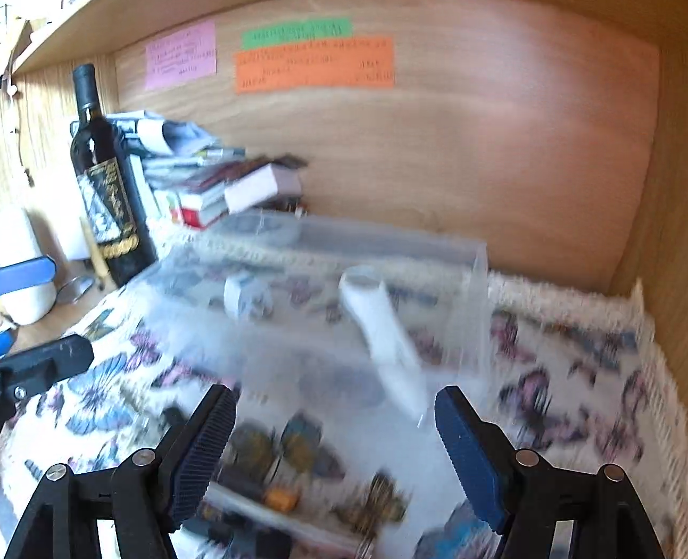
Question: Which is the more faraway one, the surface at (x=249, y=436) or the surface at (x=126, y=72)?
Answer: The surface at (x=126, y=72).

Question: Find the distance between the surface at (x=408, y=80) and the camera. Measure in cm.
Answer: ~30.9 cm.

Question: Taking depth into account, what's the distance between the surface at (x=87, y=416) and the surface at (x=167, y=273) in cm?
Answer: ~19.5 cm.

